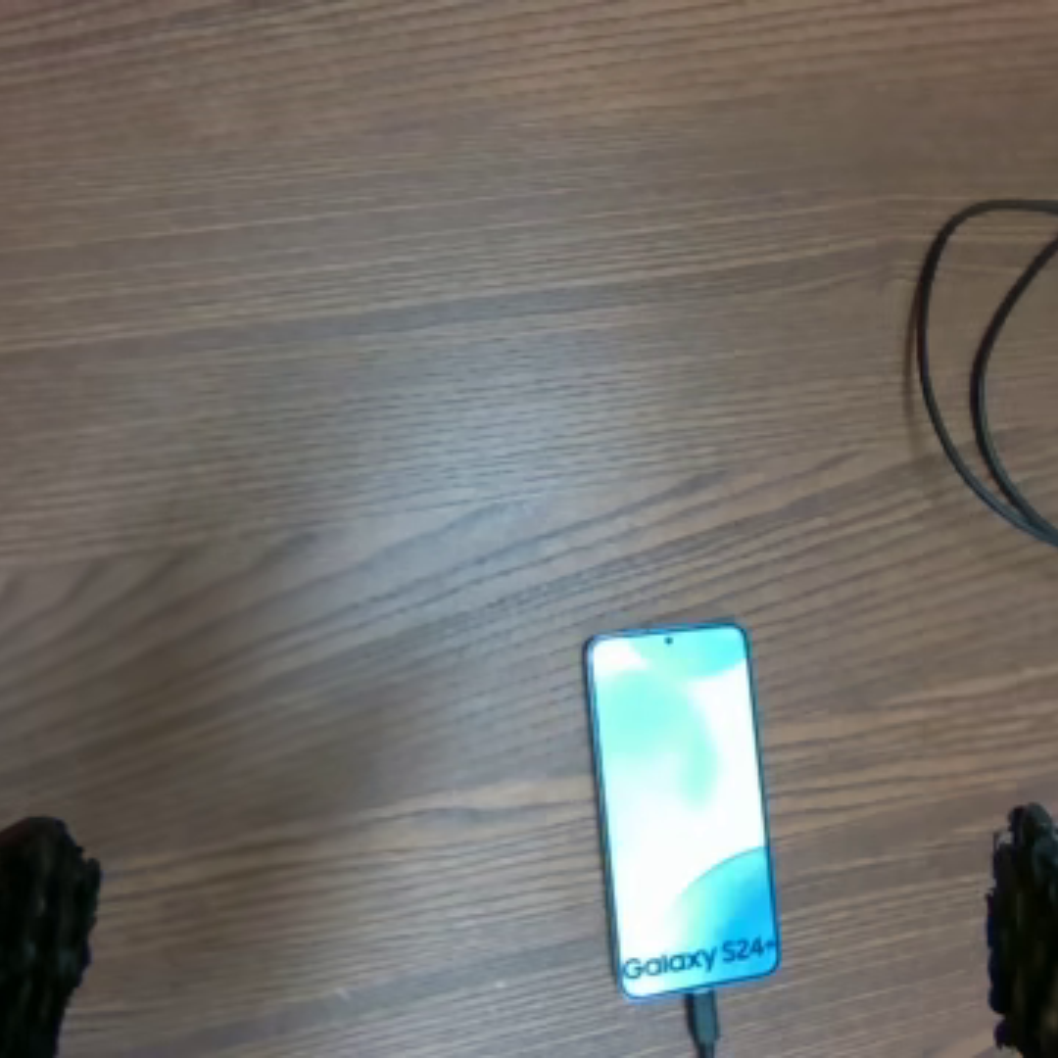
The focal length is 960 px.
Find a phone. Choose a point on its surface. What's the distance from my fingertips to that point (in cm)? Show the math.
Where the fingertips would meet: at (540, 869), depth ~ 9.5 cm
Phone: at (668, 674), depth ~ 42.4 cm
Forward = object depth - fingertip depth = 42.4 - 9.5 = 32.9 cm
Right of the fingertips ~ 5.3 cm
Down from the fingertips ~ 3.0 cm
Distance = sqrt(forward**2 + right**2 + down**2) = sqrt(32.9**2 + 5.3**2 + 3.0**2) = 33.5 cm
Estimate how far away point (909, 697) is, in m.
0.458
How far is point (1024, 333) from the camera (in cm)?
48.8
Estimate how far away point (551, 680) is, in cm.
42.2
